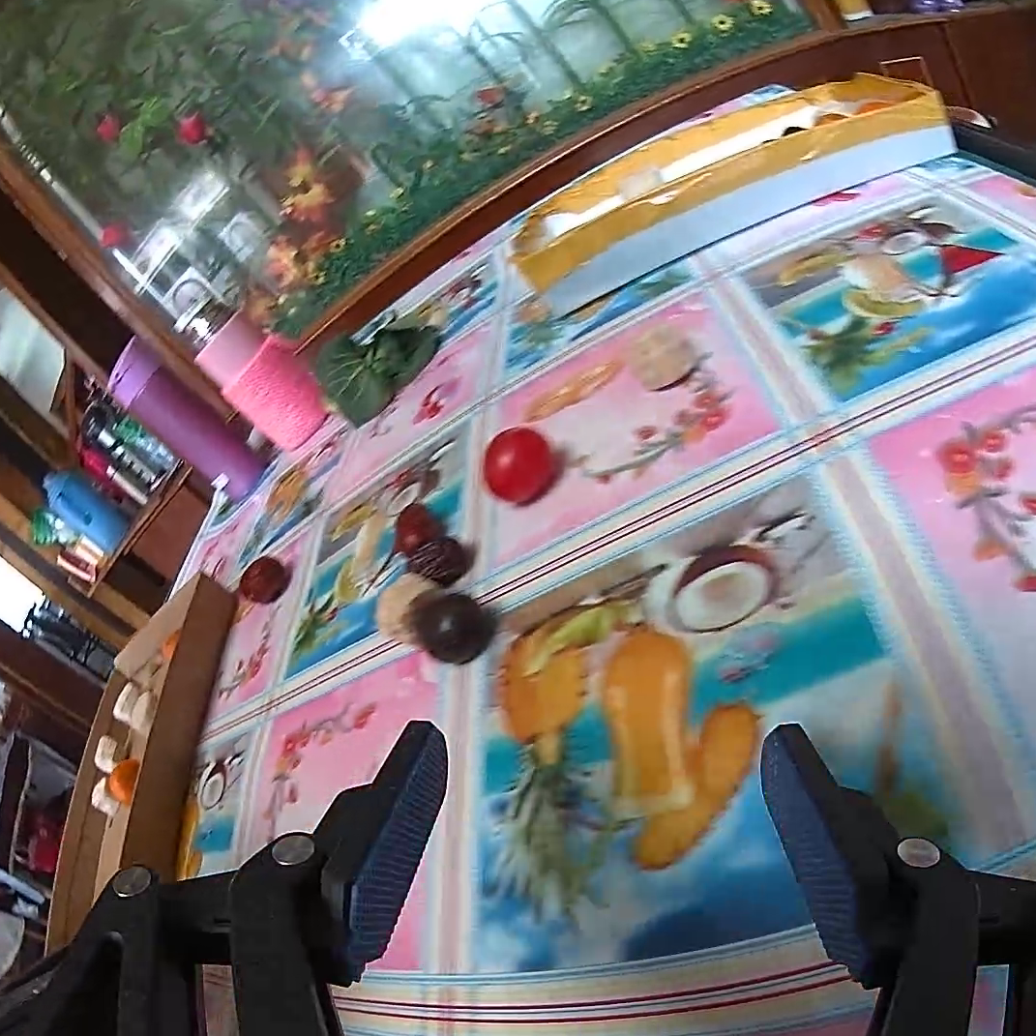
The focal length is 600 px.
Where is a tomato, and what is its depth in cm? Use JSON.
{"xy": [518, 463], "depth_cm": 23.3}
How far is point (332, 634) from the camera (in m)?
0.278
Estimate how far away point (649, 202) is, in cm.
28.2
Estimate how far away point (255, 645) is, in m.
0.330
